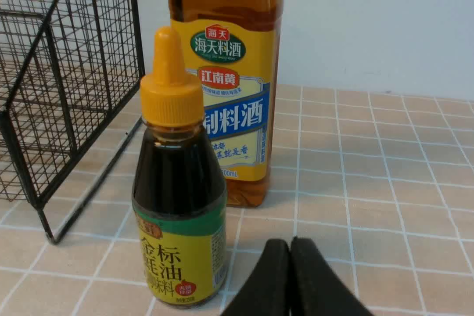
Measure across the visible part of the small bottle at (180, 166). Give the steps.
True size ≈ 4.6 cm
Opposite edges: (136, 167), (220, 166)
Size in the image = √((220 - 136)² + (167 - 166)²) = 84 px
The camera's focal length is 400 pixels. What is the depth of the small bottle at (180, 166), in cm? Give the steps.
Distance = focal length · true size / size in the image = 400 · 4.6 / 84 = 21.9 cm
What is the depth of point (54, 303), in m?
0.28
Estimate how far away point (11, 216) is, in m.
0.34
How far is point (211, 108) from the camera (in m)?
0.31
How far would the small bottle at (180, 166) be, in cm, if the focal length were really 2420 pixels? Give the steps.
Distance = focal length · true size / size in the image = 2420 · 4.6 / 84 = 132.5 cm
